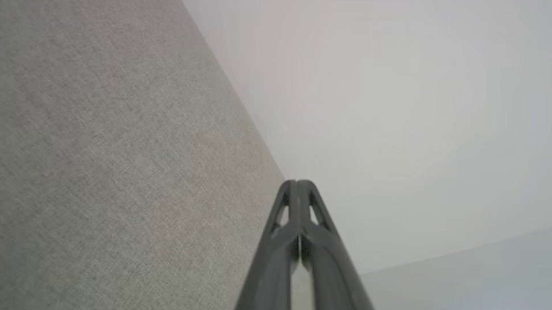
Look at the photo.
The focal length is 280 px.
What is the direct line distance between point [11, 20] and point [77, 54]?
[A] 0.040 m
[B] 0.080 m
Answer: [A] 0.040 m
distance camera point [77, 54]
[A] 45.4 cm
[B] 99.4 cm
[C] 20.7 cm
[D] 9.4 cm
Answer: [C] 20.7 cm
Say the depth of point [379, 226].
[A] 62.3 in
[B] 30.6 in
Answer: [B] 30.6 in
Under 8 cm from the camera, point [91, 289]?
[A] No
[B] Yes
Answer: [A] No
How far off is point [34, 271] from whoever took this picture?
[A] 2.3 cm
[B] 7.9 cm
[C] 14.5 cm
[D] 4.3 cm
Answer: [C] 14.5 cm
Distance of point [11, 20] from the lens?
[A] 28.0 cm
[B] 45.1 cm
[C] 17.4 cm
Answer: [C] 17.4 cm
